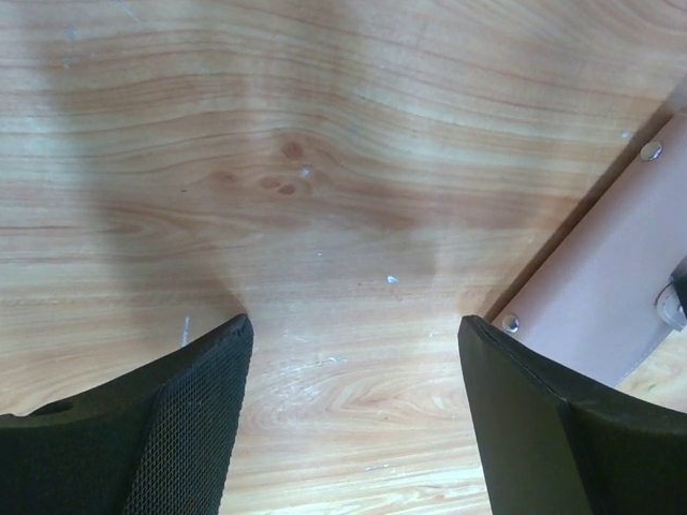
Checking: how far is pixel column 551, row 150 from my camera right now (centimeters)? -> 14.4
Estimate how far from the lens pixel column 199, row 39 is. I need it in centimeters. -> 10.2
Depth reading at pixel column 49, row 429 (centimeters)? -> 5.3
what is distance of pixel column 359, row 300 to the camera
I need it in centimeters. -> 16.0
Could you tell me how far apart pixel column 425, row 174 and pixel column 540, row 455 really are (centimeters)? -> 8.3
